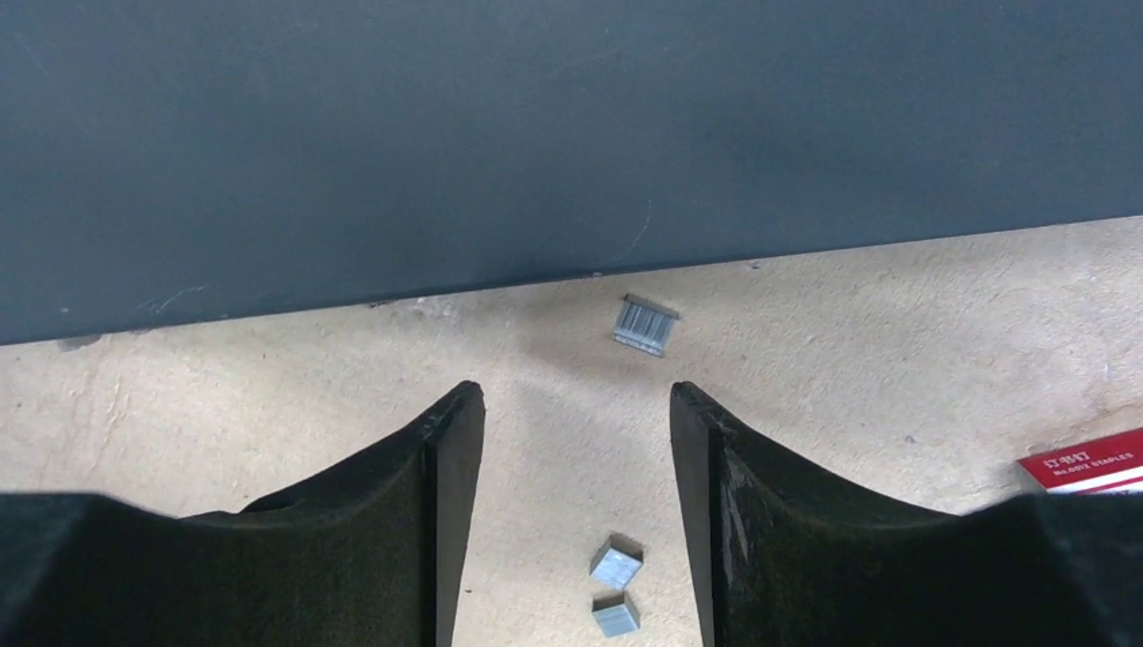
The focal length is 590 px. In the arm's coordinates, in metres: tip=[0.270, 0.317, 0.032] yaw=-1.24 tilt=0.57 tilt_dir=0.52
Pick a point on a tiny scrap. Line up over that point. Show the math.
Tiny scrap: pixel (644, 322)
Going straight down, the gripper lands at: (586, 360)
Offset right in the picture ≈ 0.017 m
Offset up in the picture ≈ 0.012 m
Picture right, in the arm's axes = (cos(yaw), sin(yaw)) = (cos(-1.24), sin(-1.24)) = (0.325, -0.946)
Picture up, in the arm's axes = (-sin(yaw), cos(yaw)) = (0.946, 0.325)
Move = offset right * picture right + offset up * picture up = 0.017 * (0.325, -0.946) + 0.012 * (0.946, 0.325) = (0.017, -0.012) m
New position = tip + move = (0.270, 0.317) + (0.017, -0.012) = (0.287, 0.305) m
Distance to move = sqrt(0.017^2 + (-0.012)^2) = 0.021 m
Lined up to begin with (within 0.02 m)? 0.021 >= 0.02, so no
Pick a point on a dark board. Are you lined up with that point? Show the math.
Dark board: pixel (283, 155)
Going straight down, the gripper lands at: (586, 360)
Offset right in the picture ≈ -0.053 m
Offset up in the picture ≈ 0.059 m
Picture right, in the arm's axes = (cos(yaw), sin(yaw)) = (cos(-1.24), sin(-1.24)) = (0.325, -0.946)
Picture up, in the arm's axes = (-sin(yaw), cos(yaw)) = (0.946, 0.325)
Move = offset right * picture right + offset up * picture up = -0.053 * (0.325, -0.946) + 0.059 * (0.946, 0.325) = (0.039, 0.069) m
New position = tip + move = (0.270, 0.317) + (0.039, 0.069) = (0.309, 0.386) m
Distance to move = sqrt(0.039^2 + 0.069^2) = 0.079 m
Lined up (within 0.02 m)? 0.079 >= 0.02, so no
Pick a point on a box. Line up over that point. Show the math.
Box: pixel (1089, 468)
Going straight down, the gripper lands at: (586, 360)
Offset right in the picture ≈ 0.137 m
Offset up in the picture ≈ -0.023 m
Picture right, in the arm's axes = (cos(yaw), sin(yaw)) = (cos(-1.24), sin(-1.24)) = (0.325, -0.946)
Picture up, in the arm's axes = (-sin(yaw), cos(yaw)) = (0.946, 0.325)
Move = offset right * picture right + offset up * picture up = 0.137 * (0.325, -0.946) + (-0.023) * (0.946, 0.325) = (0.023, -0.137) m
New position = tip + move = (0.270, 0.317) + (0.023, -0.137) = (0.293, 0.180) m
Distance to move = sqrt(0.023^2 + (-0.137)^2) = 0.139 m
Lined up to begin with (within 0.02 m)? 0.139 >= 0.02, so no
